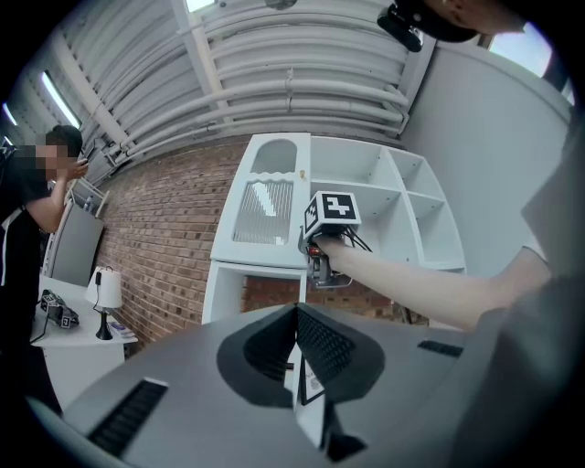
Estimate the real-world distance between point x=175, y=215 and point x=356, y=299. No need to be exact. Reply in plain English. Best guess: 1306 mm.
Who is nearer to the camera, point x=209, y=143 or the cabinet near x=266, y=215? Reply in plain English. That would be the cabinet near x=266, y=215.
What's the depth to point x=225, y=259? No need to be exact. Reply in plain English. Roughly 386 mm.
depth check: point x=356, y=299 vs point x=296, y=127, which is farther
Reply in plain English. It's point x=296, y=127.
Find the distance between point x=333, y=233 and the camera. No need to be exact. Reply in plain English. It's about 242 mm away.
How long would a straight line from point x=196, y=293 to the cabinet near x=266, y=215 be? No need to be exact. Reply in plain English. Somewhere around 625 mm.
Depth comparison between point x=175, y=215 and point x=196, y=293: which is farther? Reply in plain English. point x=175, y=215
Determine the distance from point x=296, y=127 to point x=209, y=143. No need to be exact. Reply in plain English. Approximately 935 mm.
